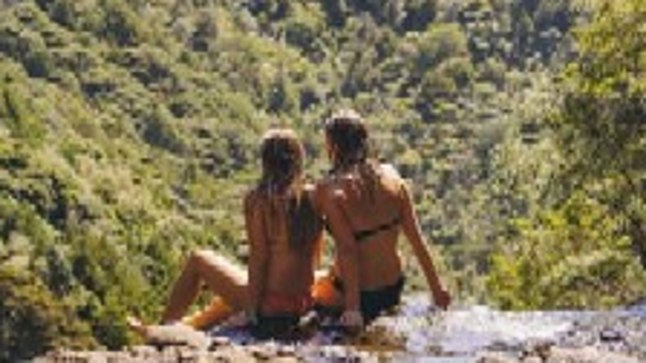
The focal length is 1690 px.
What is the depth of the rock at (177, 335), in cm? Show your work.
Edge pixels: (140, 334), (207, 335)
Physical size: about 34.2 cm
Apparent size = sqrt((207 - 140)^2 + (335 - 334)^2) = 67 px
Distance = focal length * physical size / apparent size = 1690 * 34.2 / 67 = 862.7 cm
